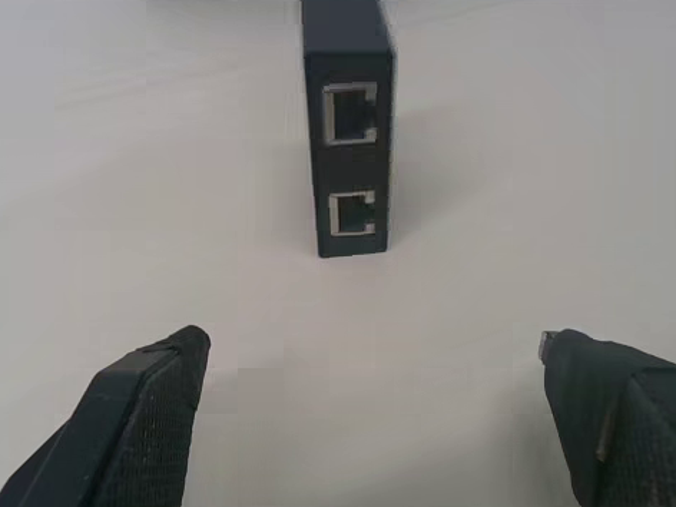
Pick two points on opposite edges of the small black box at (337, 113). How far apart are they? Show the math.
Actual size ~ 1.9 cm
Edge pixels: (308, 115), (391, 111)
Size in the image = sqrt((391 - 308)**2 + (115 - 111)**2) = 83 px
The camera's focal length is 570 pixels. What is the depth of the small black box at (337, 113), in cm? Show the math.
Depth = focal length * actual size / size in the image = 570 * 1.9 / 83 = 13.0 cm
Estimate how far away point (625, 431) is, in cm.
7.3
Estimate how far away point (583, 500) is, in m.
0.082
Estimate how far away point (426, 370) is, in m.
0.125
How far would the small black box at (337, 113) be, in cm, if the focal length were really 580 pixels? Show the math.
Depth = focal length * actual size / size in the image = 580 * 1.9 / 83 = 13.3 cm
